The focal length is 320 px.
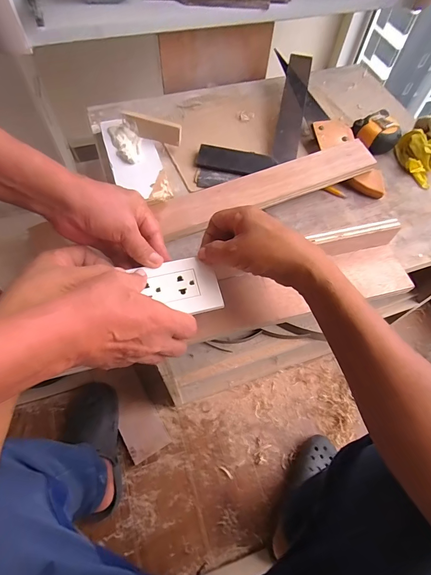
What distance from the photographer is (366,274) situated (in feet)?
1.412

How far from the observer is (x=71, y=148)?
1155 mm

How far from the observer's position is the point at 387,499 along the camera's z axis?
0.381 m

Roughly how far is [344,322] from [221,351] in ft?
1.187

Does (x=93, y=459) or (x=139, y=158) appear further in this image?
(x=93, y=459)

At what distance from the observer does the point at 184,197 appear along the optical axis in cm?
47.9

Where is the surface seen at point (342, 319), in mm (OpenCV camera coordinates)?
(120, 31, 300)

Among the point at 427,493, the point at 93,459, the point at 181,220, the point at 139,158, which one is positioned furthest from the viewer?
the point at 93,459

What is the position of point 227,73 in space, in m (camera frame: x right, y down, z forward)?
(0.025, -0.449, 0.665)

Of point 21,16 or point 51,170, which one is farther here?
point 21,16

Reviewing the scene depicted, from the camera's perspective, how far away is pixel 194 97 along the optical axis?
63.3 centimetres

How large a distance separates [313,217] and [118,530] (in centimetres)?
75.1

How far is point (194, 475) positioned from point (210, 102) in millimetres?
814

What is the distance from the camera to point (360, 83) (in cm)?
66.9

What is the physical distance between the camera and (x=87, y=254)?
1.218 ft

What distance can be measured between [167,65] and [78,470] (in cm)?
76.1

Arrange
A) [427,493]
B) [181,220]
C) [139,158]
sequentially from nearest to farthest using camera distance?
[427,493] < [181,220] < [139,158]

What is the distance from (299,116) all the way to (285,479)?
779 millimetres

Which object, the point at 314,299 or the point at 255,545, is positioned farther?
the point at 255,545

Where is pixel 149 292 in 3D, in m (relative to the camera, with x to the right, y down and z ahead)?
(-0.075, 0.005, 0.357)

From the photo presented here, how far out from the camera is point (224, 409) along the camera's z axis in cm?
81.9

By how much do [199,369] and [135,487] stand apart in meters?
0.350

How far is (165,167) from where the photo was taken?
0.534 metres
